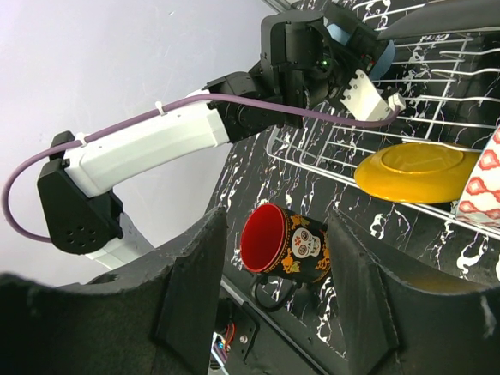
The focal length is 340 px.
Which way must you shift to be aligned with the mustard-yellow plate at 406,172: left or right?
Pretty sure it's right.
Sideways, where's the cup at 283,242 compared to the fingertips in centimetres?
About 1.0 cm to the right.
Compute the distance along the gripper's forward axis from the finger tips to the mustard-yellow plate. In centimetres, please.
Close to 14.4 cm.
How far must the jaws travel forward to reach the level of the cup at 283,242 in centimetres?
14.3 cm more.
